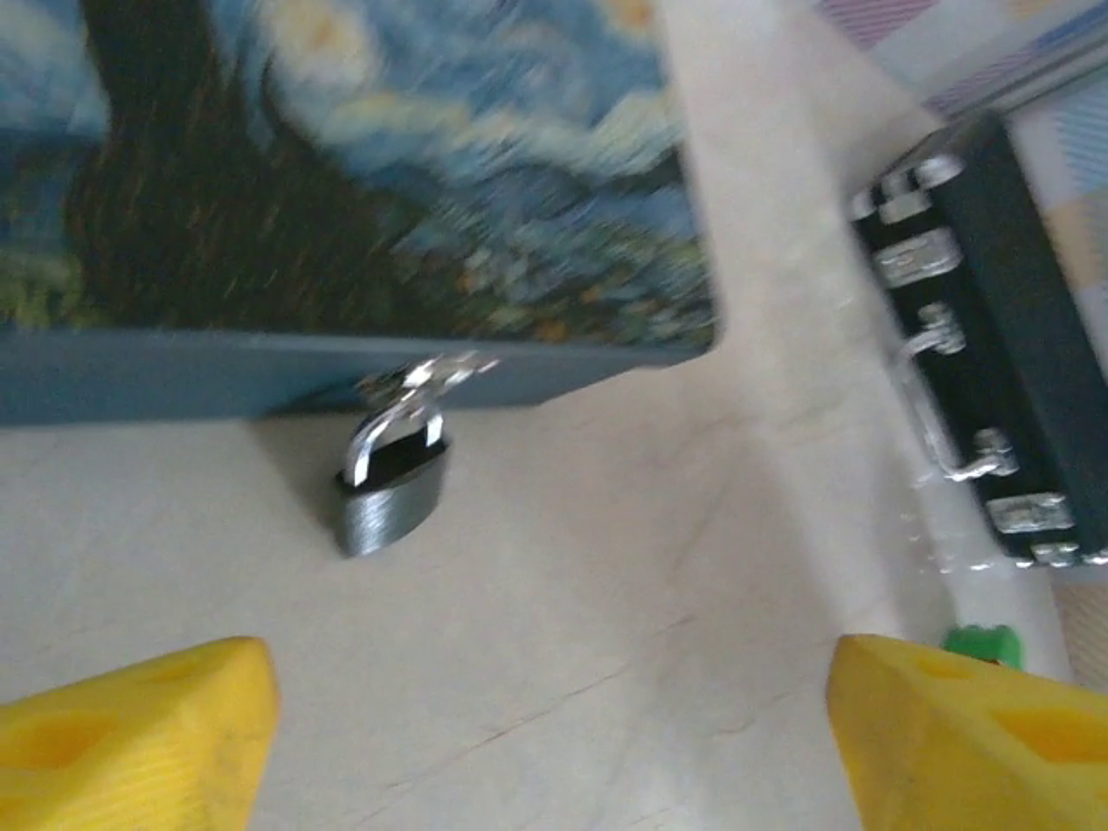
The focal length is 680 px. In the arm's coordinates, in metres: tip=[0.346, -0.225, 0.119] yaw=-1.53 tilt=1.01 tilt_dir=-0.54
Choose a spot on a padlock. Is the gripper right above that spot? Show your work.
Padlock: pixel (392, 494)
Where the gripper would land: (272, 664)
Error right in the image ≈ 0.014 m
Error up in the image ≈ 0.039 m
Image right, in the arm's axes = (cos(yaw), sin(yaw)) = (cos(-1.53), sin(-1.53)) = (0.041, -0.999)
Image up, in the arm's axes = (-sin(yaw), cos(yaw)) = (0.999, 0.041)
Move = error right × image right + error up × image up = 0.014 × (0.041, -0.999) + 0.039 × (0.999, 0.041) = (0.040, -0.012) m
Goal = tip + move = (0.346, -0.225) + (0.040, -0.012) = (0.386, -0.237) m
Length of the move = √(0.040² + (-0.012)²) = 0.042 m
Lined up (within 0.02 m)? 0.042 ≥ 0.02, so no
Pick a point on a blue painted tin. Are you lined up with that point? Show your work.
Blue painted tin: pixel (347, 173)
Where the gripper would land: (272, 664)
Error right in the image ≈ -0.026 m (measured in the arm's xy plane; from this camera angle, the point appears right of the landing spot)
Error up in the image ≈ 0.085 m
Image right, in the arm's axes = (cos(yaw), sin(yaw)) = (cos(-1.53), sin(-1.53)) = (0.041, -0.999)
Image up, in the arm's axes = (-sin(yaw), cos(yaw)) = (0.999, 0.041)
Move = error right × image right + error up × image up = -0.026 × (0.041, -0.999) + 0.085 × (0.999, 0.041) = (0.084, 0.029) m
Goal = tip + move = (0.346, -0.225) + (0.084, 0.029) = (0.430, -0.196) m
Length of the move = √(0.084² + 0.029²) = 0.089 m
Lined up (within 0.02 m)? 0.089 ≥ 0.02, so no
